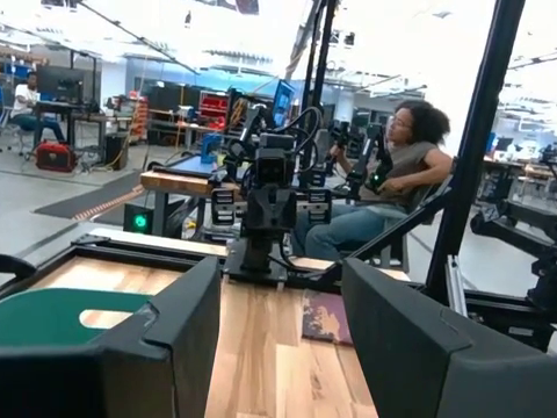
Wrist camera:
the spot at pixel (x=125, y=251) depth:
749 millimetres
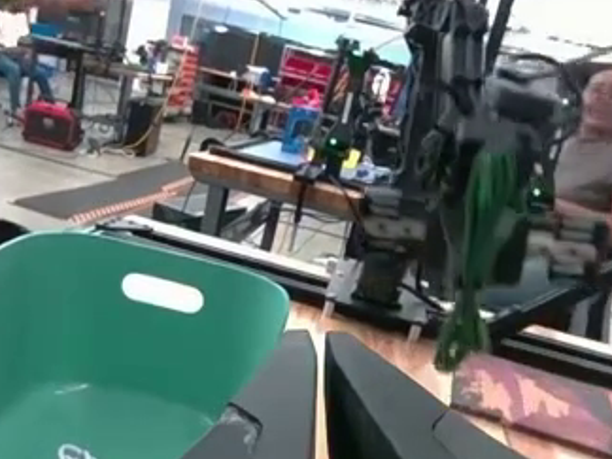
the spot at pixel (x=70, y=31) depth:
5302 millimetres
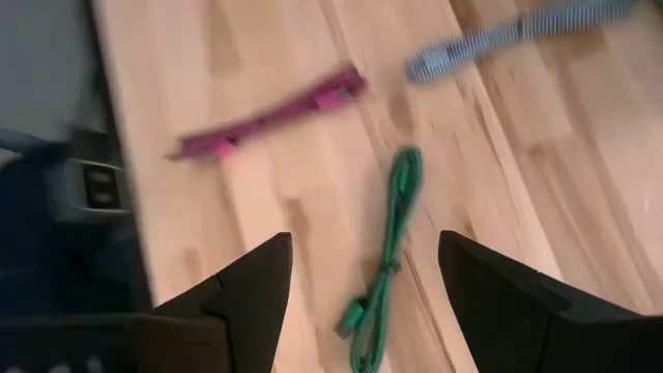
the spot at pixel (x=354, y=96) depth:
270 millimetres
